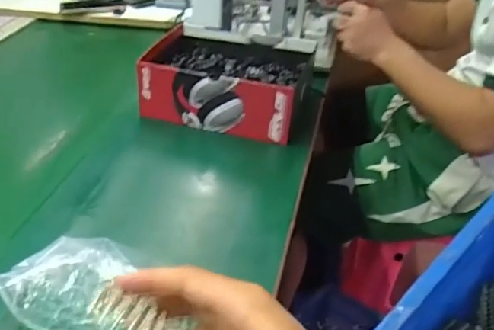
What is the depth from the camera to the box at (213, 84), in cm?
83.3
